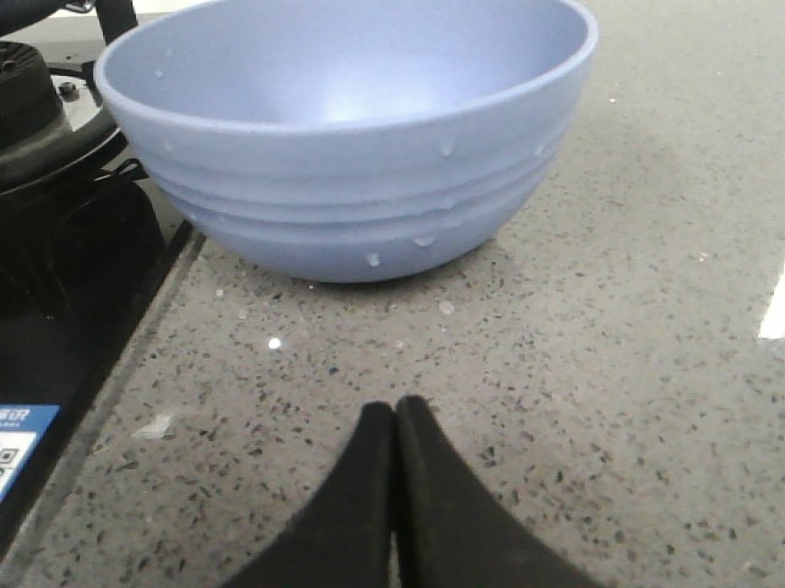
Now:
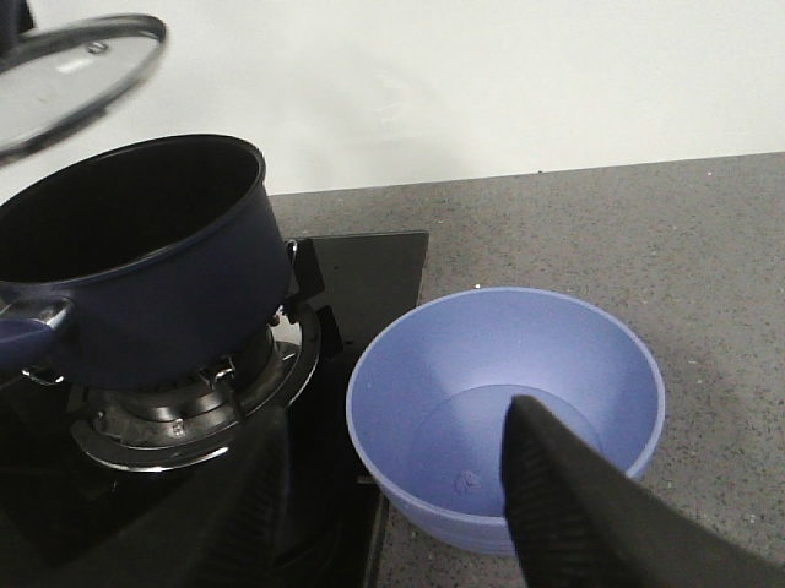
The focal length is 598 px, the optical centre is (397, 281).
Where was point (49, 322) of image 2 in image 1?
out of view
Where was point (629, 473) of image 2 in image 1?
[547, 84]
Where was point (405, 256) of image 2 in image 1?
hidden
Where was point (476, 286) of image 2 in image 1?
hidden
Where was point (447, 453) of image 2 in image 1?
hidden
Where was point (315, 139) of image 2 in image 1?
out of view
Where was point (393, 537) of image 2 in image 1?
[188, 296]
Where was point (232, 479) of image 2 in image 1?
on the gripper
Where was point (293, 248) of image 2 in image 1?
out of view
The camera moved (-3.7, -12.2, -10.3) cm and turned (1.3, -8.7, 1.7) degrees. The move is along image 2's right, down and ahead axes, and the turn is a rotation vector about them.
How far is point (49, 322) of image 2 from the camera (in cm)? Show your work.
Same point in image 1: out of view, so can't triangulate
Depth by eye ≈ 29.3 cm
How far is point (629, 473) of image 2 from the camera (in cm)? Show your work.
Same point in image 1: (547, 84)
Lens distortion: small
Corrected for the turn = (547, 84) rotated by (-1.3, 8.7, -1.7) degrees = (640, 83)
Shift in y = 83 - 473 = -390 px
Pixels from centre = 83 - 281 = -198 px
Depth = (focal length × move down - pixels from centre × move ahead) / shift = (598 × (-12.2) - (-198) × (-10.3)) / (-390) = (-7295.6 - 2039.4) / (-390) = -9335 / (-390) = 23.9 cm
